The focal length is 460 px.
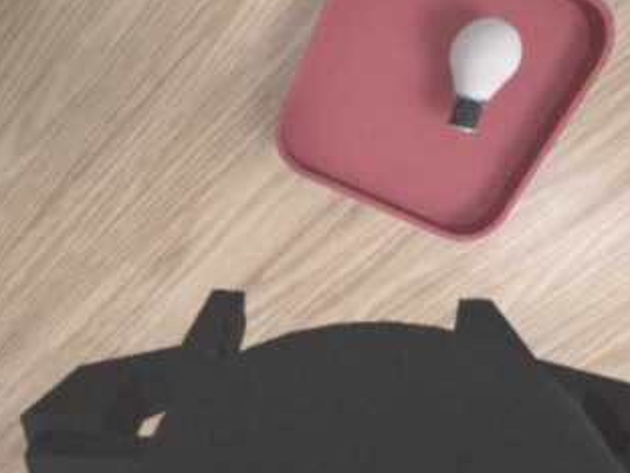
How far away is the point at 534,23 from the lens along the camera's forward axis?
0.550 ft

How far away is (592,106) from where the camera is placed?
182mm

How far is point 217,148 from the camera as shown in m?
0.190

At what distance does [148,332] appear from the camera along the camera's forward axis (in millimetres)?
227

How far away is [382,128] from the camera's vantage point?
183 mm

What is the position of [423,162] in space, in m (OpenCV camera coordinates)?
(0.045, -0.031, 0.189)

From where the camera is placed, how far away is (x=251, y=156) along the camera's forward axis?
0.191 metres

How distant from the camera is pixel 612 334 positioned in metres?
0.225

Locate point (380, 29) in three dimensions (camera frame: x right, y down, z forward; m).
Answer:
(0.025, -0.077, 0.169)

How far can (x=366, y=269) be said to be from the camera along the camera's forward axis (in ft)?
0.696
